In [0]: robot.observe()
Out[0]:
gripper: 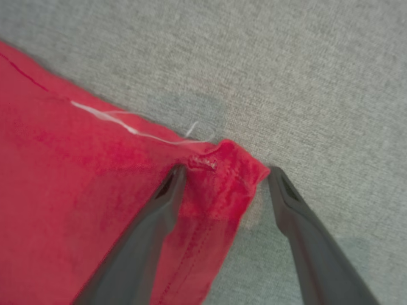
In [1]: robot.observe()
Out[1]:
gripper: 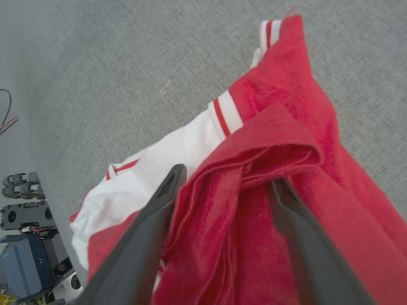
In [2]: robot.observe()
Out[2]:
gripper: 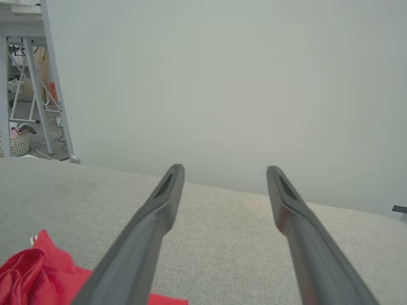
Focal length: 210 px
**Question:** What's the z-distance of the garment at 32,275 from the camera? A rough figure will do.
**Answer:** 21 cm.

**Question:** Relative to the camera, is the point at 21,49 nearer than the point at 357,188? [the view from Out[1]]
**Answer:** No.

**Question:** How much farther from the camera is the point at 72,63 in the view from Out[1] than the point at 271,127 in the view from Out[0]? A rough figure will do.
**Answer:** 11 cm.

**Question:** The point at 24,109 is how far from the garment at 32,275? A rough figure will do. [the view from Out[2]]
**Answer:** 297 cm.

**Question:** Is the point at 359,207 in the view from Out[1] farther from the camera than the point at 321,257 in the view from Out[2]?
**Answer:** Yes.

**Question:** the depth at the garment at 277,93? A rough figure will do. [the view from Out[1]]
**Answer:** 10 cm.

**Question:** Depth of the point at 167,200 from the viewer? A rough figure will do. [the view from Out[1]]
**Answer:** 8 cm.

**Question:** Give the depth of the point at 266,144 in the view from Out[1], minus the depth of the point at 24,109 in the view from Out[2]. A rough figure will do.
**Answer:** -235 cm.

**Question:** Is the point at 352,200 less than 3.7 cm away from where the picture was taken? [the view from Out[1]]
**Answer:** No.

